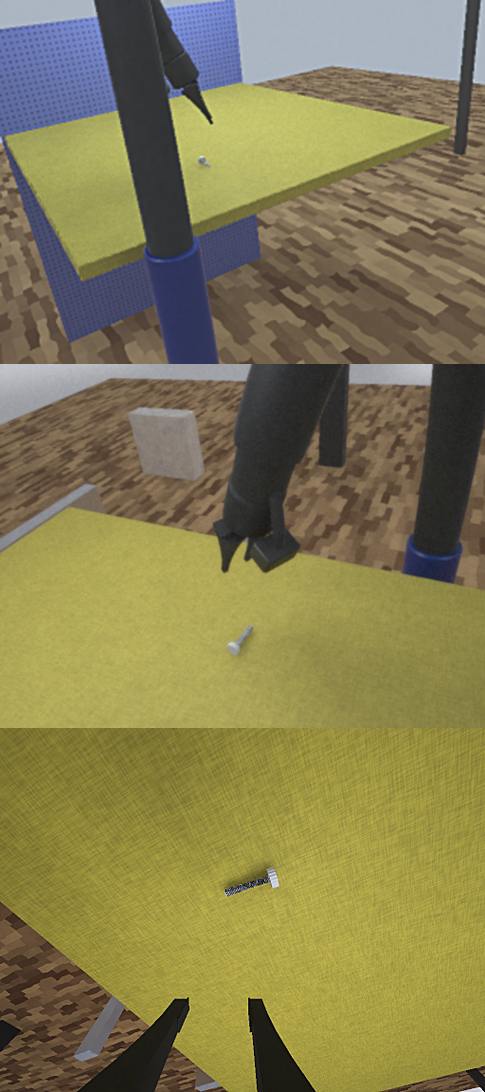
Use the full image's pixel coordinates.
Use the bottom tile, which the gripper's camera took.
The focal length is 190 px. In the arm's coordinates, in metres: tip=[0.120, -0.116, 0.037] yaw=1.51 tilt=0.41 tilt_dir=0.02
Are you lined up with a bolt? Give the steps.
Bolt: at (268, 879)
Spot straight below the gripper: (225, 907)
Offset right in the image ≈ 0.041 m
Offset up in the image ≈ 0.036 m
Image right, in the arm's axes = (cos(yaw), sin(yaw)) = (cos(1.51), sin(1.51)) = (0.061, 0.998)
Image up, in the arm's axes = (-sin(yaw), cos(yaw)) = (-0.998, 0.061)
Move = offset right * image right + offset up * image up = 0.041 * (0.061, 0.998) + 0.036 * (-0.998, 0.061) = (-0.033, 0.043) m
Target = tip + move = (0.120, -0.116) + (-0.033, 0.043) = (0.087, -0.073) m
Distance to move = sqrt((-0.033)^2 + 0.043^2) = 0.054 m
Lined up (within 0.02 m)? 0.054 >= 0.02, so no
